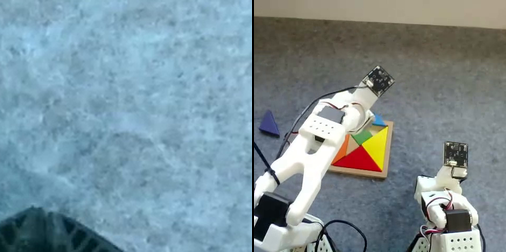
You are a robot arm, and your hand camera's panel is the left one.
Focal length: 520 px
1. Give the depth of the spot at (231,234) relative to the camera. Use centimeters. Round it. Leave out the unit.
13
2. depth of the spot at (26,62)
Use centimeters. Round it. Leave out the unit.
14
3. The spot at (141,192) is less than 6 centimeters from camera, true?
No
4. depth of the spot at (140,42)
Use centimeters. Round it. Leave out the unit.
14
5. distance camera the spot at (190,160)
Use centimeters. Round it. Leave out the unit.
14
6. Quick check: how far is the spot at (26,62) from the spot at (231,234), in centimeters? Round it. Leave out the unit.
7
